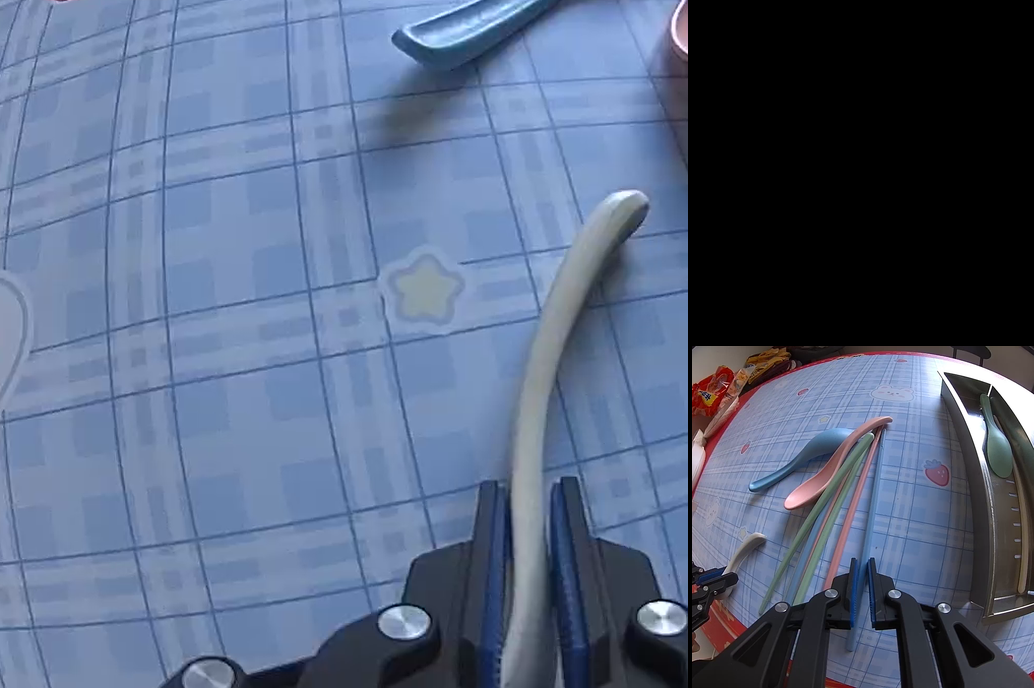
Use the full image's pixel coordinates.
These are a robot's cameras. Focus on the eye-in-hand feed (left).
how far away is the cream spoon at (554, 347) from the camera in this shot
1. 125 mm
2. 254 mm
1
From the camera's point of view, is the spot at (291, 309) more than 200 mm away?
1. Yes
2. No
2
How long would a straight line from the spot at (289, 536) to the cream spoon at (554, 347) be?
1. 201 mm
2. 70 mm
3. 119 mm
2
Camera distance of the spot at (620, 349)?
1. 224 mm
2. 136 mm
3. 50 mm
4. 83 mm
2
